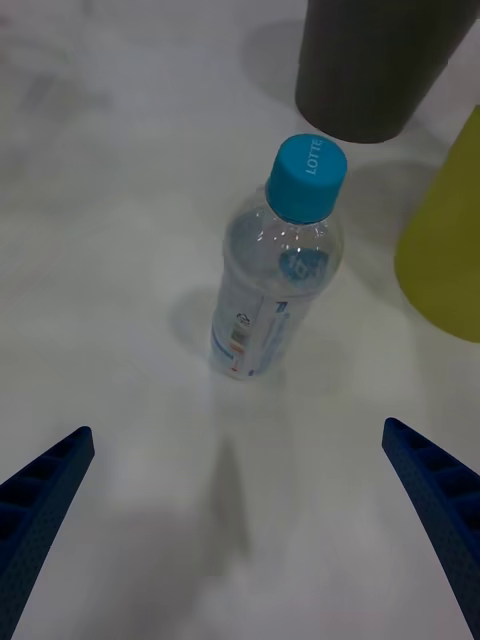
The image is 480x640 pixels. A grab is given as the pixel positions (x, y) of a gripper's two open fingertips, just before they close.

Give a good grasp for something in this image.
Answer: [[229, 164], [375, 234]]

